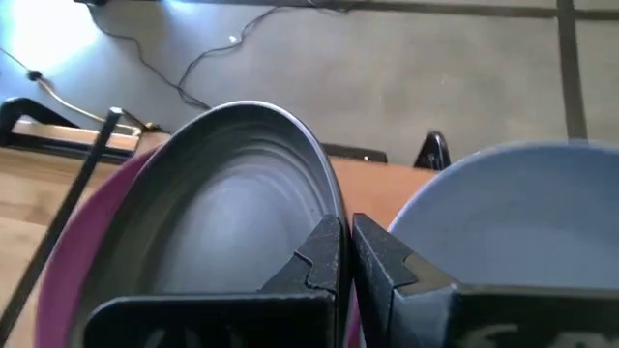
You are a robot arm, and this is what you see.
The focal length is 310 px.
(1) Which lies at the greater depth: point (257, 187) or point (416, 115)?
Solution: Point (416, 115).
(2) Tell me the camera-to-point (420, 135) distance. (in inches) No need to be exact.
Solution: 53 in.
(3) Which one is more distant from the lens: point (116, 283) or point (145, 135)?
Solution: Point (145, 135).
